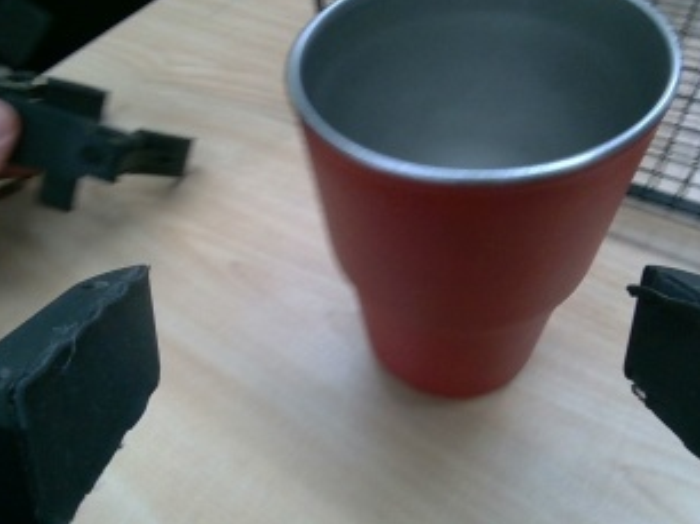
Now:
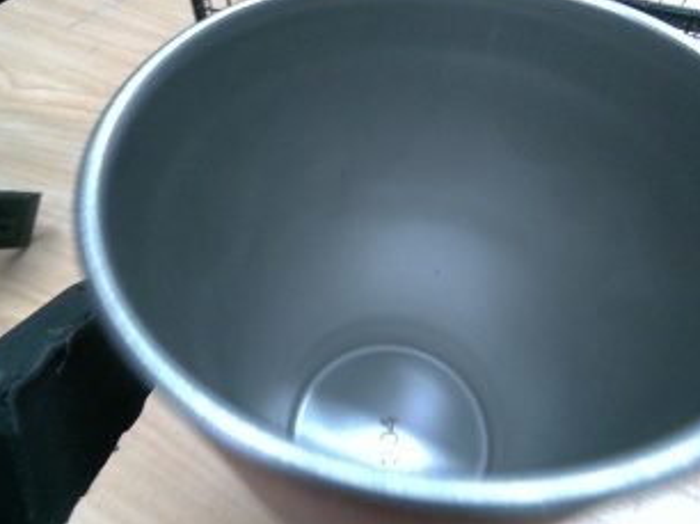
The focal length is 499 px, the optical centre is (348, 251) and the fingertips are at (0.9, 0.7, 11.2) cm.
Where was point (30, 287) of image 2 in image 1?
[185, 206]
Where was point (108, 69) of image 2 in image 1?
[239, 50]
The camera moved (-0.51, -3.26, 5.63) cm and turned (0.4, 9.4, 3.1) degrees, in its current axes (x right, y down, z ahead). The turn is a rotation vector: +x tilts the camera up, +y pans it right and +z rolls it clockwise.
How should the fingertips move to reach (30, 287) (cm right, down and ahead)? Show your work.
Match in image 1: (185, 206)
Lens distortion: small
Without the rotation = (185, 206) rotated by (-0.4, -9.4, -3.1) degrees = (86, 218)
Shift in y = 218 - 287 = -69 px
Pixels from centre = 218 - 251 = -33 px
Depth = (focal length * move down - pixels from centre * move ahead) / shift = (499 * (-3.26) - (-33) * 5.63) / (-69) = (-1626.74 - (-185.79)) / (-69) = -1440.95 / (-69) = 20.9 cm
Right of the camera = (x - centre x) * depth / focal length = (30 - 348) * 20.9 / 499 = -13.3 cm
Down from the camera = (y - centre y) * depth / focal length = (287 - 251) * 20.9 / 499 = 1.5 cm
From the fingertips = (right, down, depth) - fingertips = (-13.3, 1.5, 20.9) - (0.9, 0.7, 11.2) = (-14.2, 0.8, 9.7) cm
Would the fingertips close on that exact spot? no
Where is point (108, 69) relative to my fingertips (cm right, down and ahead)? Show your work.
Match in image 1: (239, 50)
Lens distortion: small
Without the rotation = (239, 50) rotated by (-0.4, -9.4, -3.1) degrees = (138, 52)
Shift in x = 138 - 108 = 30 px
Pixels from centre = 138 - 348 = -210 px
Depth = (focal length * move right - pixels from centre * move ahead) / shift = (499 * (-0.51) - (-210) * 5.63) / 30 = (-254.49 - (-1182.3)) / 30 = 927.81 / 30 = 30.9 cm
Right of the camera = (x - centre x) * depth / focal length = (108 - 348) * 30.9 / 499 = -14.9 cm
Down from the camera = (y - centre y) * depth / focal length = (69 - 251) * 30.9 / 499 = -11.3 cm
From the fingertips = (right, down, depth) - fingertips = (-14.9, -11.3, 30.9) - (0.9, 0.7, 11.2) = (-15.8, -12.0, 19.7) cm
Would the fingertips close on that exact spot? no
